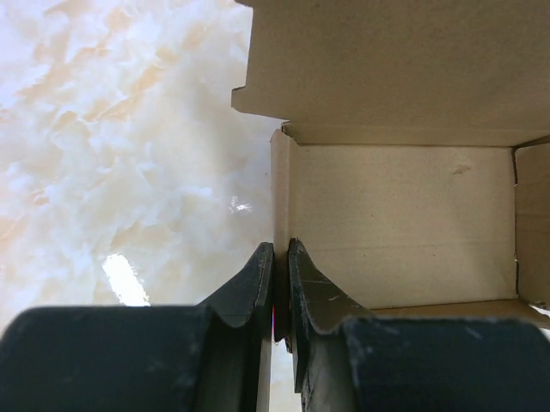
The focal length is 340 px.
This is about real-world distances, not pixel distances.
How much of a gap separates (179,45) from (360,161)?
0.384ft

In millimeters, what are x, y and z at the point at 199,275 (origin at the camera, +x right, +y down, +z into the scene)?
(-44, 38, 185)

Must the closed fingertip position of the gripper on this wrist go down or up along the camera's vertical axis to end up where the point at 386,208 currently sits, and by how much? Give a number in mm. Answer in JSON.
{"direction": "up", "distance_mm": 18}

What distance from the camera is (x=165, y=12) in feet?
0.592

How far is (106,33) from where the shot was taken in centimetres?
17.9

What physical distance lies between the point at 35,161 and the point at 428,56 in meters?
0.194

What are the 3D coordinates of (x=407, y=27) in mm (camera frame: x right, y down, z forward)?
(27, -38, 71)

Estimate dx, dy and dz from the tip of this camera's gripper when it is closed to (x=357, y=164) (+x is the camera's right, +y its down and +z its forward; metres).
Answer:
(0.035, -0.039, 0.005)

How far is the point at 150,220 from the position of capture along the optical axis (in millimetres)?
183

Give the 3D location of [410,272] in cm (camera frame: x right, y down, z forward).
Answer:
(6.3, 3.2, 16.0)

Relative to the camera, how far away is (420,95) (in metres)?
0.104

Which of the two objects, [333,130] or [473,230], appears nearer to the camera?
[333,130]

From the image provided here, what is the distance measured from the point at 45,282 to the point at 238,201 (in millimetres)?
114

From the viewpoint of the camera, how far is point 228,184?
0.606ft

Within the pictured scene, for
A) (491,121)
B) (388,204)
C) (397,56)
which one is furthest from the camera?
(388,204)

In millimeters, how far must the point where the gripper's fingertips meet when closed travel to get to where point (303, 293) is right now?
61

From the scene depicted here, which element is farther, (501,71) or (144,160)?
(144,160)

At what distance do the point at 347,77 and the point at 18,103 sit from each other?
0.594 feet

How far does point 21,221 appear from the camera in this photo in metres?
0.179

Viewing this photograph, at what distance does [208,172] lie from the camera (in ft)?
0.603

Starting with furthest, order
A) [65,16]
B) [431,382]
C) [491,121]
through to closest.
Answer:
[65,16] → [491,121] → [431,382]

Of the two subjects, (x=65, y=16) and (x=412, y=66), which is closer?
(x=412, y=66)

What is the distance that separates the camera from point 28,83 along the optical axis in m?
0.178

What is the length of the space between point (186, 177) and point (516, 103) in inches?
5.90

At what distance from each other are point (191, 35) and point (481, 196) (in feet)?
0.565

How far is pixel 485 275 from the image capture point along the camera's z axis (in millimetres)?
164

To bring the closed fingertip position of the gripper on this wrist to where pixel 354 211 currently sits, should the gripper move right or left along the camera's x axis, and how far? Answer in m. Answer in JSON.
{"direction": "right", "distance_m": 0.034}
